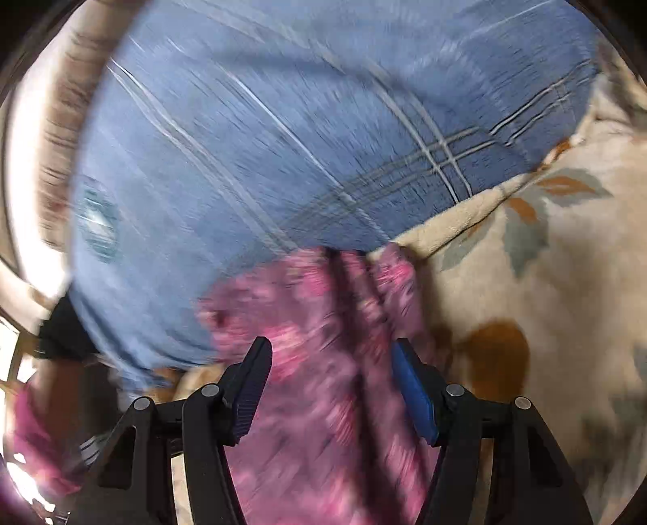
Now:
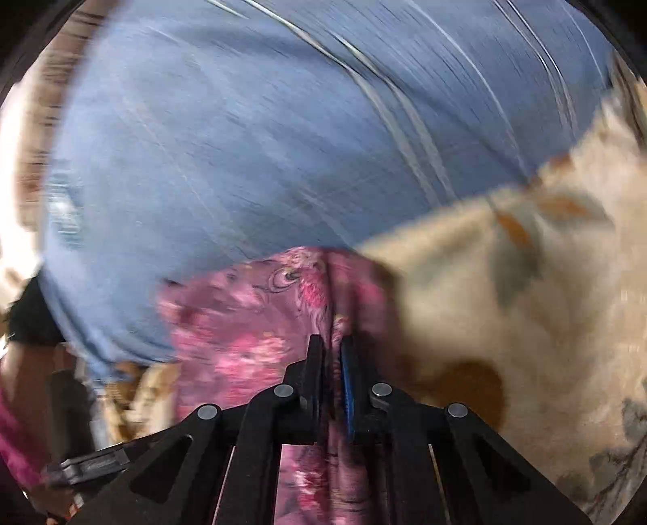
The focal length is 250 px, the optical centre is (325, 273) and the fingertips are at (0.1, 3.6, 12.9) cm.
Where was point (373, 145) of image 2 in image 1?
[397, 147]
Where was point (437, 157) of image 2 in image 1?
[453, 155]
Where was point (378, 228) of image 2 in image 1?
[410, 222]
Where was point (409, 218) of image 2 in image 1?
[437, 212]
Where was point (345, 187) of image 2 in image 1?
[378, 186]
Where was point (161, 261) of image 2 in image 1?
[211, 265]
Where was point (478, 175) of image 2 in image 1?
[490, 168]
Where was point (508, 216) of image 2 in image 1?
[518, 200]
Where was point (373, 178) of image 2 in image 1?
[401, 177]
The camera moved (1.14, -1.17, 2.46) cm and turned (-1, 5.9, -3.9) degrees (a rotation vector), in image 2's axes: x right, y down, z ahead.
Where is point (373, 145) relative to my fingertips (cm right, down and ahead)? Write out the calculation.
In image 1: (397, 147)
Lens distortion: too large to triangulate
Depth by eye: about 14.0 cm
Right of the camera: about 3.0 cm
Down from the camera: about -8.0 cm
From the fingertips = (right, down, depth) - fingertips = (3.0, -8.0, 14.0) - (0.1, 3.6, 12.9) = (2.9, -11.6, 1.1) cm
Would closing now pinch that exact spot? no
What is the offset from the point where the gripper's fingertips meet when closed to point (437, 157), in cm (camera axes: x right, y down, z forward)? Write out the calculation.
In image 1: (453, 155)
Lens distortion: too large to triangulate
Depth by eye: about 13.9 cm
Right of the camera: about 7.3 cm
Down from the camera: about -7.6 cm
From the fingertips = (right, down, depth) - fingertips = (7.3, -7.6, 13.9) - (0.1, 3.6, 12.9) = (7.2, -11.2, 1.0) cm
Would closing now pinch that exact spot? no
